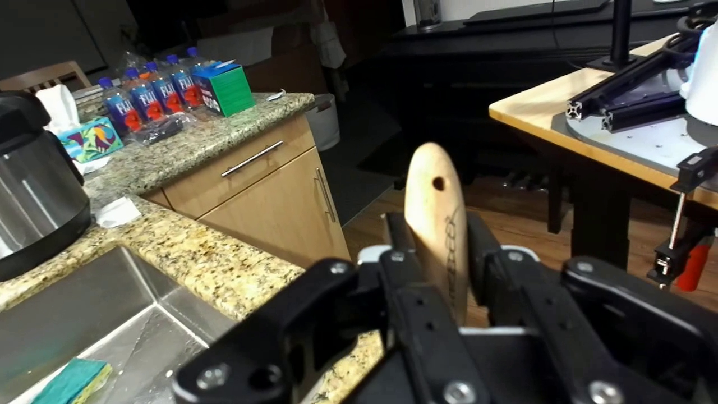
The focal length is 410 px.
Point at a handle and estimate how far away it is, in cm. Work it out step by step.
Location: (238, 167)
Endpoints: (221, 176), (283, 141)
Size in the image = sqrt((283 - 221)**2 + (176 - 141)**2) = 71 px
Actual size ~ 20.0 cm
Distance = focal length * actual size / size in the image = 410 * 20.0 / 71 = 115.5 cm
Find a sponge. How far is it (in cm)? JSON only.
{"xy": [81, 379], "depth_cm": 61.3}
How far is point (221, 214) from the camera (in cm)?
106.9
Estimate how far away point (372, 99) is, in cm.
370.6
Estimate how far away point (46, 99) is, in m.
1.056
